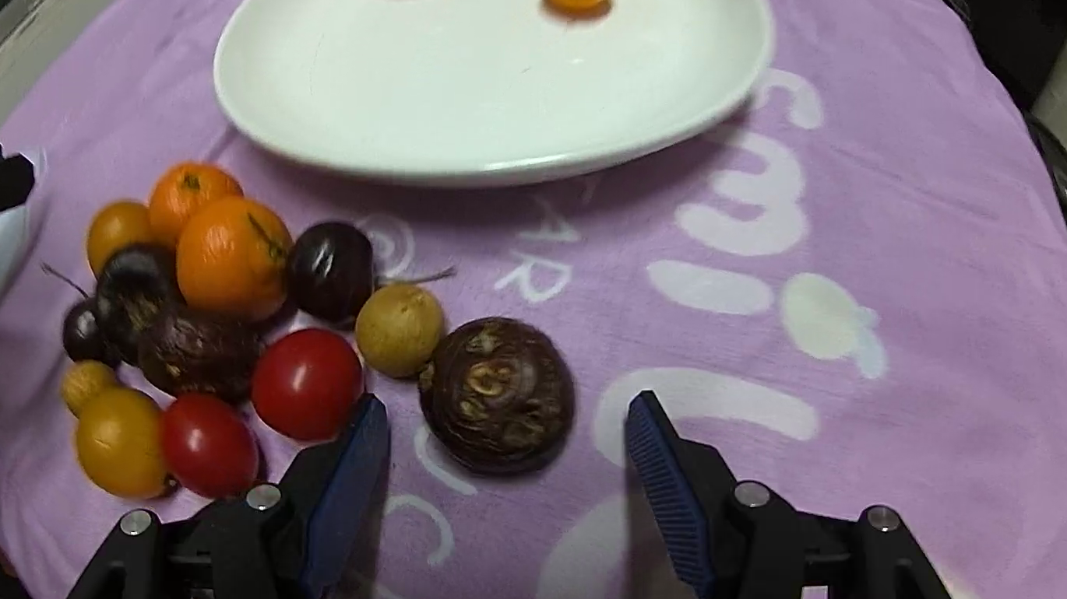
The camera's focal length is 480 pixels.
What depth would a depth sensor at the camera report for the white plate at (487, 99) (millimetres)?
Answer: Its depth is about 177 mm.
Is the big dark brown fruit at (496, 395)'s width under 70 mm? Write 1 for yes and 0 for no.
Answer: 1
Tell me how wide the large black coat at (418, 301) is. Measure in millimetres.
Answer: I can't see the large black coat here.
